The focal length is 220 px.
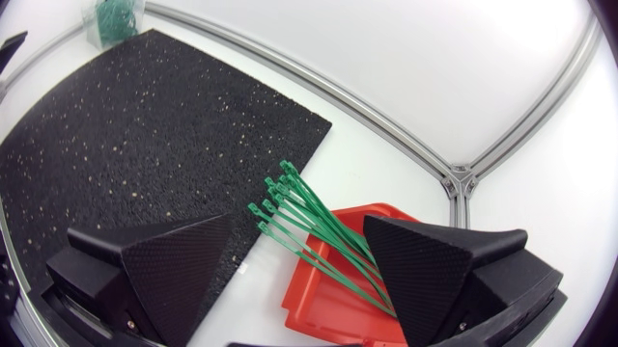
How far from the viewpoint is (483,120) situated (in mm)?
369

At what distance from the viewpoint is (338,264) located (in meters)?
0.270

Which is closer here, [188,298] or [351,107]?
[188,298]

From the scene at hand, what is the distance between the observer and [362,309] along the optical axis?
0.813 ft

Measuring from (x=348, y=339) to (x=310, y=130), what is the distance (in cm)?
33.4

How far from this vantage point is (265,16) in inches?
18.00

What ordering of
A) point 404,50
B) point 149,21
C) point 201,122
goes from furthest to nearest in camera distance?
point 149,21
point 404,50
point 201,122

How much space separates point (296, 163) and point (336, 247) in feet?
0.520

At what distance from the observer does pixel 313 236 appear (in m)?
0.233

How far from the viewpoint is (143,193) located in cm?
23.5

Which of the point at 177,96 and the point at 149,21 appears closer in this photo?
the point at 177,96

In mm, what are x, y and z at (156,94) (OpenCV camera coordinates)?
(-264, -125, 329)

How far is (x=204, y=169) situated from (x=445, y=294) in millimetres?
301

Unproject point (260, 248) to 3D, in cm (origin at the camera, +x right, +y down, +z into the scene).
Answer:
(-5.1, 11.1, 26.6)

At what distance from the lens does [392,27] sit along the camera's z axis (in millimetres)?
356

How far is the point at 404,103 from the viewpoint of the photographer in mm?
455

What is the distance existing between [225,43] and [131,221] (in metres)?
0.493

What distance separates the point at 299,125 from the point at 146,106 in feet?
0.936

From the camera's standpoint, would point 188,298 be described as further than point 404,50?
No

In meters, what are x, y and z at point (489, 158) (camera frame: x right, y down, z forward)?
(0.451, -0.010, 0.380)

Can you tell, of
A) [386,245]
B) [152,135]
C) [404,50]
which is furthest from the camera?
[404,50]

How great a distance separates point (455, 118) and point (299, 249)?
1.442ft

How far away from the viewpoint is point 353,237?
238 mm
